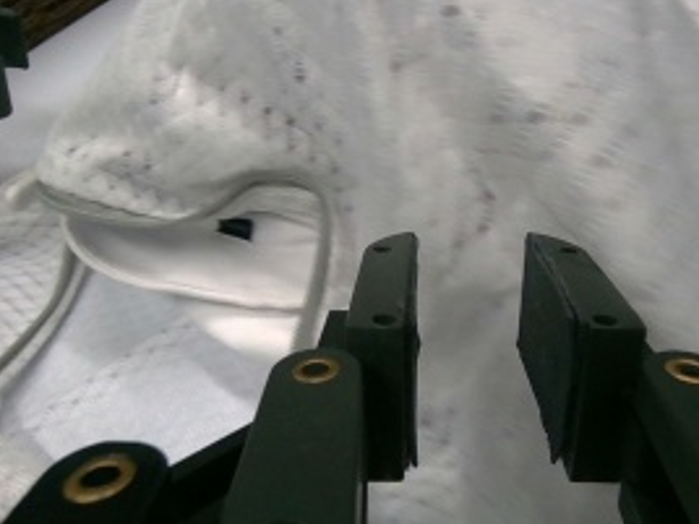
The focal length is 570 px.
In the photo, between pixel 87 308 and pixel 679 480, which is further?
pixel 87 308

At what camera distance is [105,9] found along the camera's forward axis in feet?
1.38

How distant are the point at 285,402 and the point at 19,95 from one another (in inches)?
14.51

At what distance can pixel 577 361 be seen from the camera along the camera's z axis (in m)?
0.07

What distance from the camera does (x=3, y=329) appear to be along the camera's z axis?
22.8cm

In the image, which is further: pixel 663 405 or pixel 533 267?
pixel 533 267

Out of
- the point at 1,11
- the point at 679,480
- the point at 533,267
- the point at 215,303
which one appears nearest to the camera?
the point at 679,480

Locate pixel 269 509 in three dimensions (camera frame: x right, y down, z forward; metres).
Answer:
(-0.007, 0.022, 0.053)

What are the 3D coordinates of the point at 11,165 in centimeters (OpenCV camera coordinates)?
(-16.8, -4.9, 30.8)

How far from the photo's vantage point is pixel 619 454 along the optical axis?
0.236 ft

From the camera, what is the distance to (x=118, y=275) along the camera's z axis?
0.22m

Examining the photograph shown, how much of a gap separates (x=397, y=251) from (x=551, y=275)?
26mm

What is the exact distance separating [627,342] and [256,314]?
0.484 ft

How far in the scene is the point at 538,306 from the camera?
0.292ft

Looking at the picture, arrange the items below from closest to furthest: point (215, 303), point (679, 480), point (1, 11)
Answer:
1. point (679, 480)
2. point (215, 303)
3. point (1, 11)

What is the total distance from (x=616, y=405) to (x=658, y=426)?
0.036ft

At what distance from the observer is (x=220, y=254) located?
0.697 feet

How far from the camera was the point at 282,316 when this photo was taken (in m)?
0.20

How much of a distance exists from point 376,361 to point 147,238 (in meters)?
0.16

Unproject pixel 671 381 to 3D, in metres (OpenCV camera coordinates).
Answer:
(0.038, 0.014, 0.063)

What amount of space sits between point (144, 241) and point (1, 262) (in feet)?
0.25

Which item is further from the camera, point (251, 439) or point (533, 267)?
point (533, 267)

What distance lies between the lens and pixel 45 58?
38.8 cm
